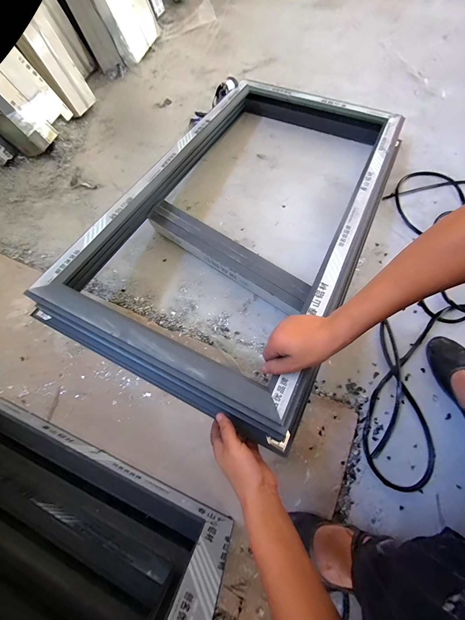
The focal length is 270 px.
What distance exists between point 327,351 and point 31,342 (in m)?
0.648

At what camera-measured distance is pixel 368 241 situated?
675mm

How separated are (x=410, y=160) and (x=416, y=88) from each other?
33.9cm

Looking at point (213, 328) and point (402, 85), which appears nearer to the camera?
point (213, 328)

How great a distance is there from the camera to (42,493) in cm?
46.9

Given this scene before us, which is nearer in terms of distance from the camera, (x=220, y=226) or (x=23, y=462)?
(x=23, y=462)

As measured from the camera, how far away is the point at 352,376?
569 mm

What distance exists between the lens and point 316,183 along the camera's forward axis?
74.8cm

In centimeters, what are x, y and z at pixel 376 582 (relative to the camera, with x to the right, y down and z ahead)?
(13.1, 24.8, 24.3)

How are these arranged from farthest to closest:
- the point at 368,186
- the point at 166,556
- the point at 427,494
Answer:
1. the point at 368,186
2. the point at 427,494
3. the point at 166,556

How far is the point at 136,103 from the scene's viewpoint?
90.9cm

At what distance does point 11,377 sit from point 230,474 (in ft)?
1.782

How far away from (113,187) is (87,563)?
0.862 m

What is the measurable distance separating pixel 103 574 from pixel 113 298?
1.667 feet

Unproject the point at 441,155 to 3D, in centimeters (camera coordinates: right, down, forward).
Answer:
(61.6, -45.5, 78.6)

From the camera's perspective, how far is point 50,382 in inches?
22.65

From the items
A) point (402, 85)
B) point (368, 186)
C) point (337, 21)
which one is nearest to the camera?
point (368, 186)

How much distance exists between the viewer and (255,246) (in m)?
0.693

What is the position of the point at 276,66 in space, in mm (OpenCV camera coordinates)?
(163, -898, 984)

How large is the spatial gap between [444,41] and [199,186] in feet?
3.615

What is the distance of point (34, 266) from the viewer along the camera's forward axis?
0.700 metres

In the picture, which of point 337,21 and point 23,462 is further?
point 337,21

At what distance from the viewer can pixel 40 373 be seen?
0.585m
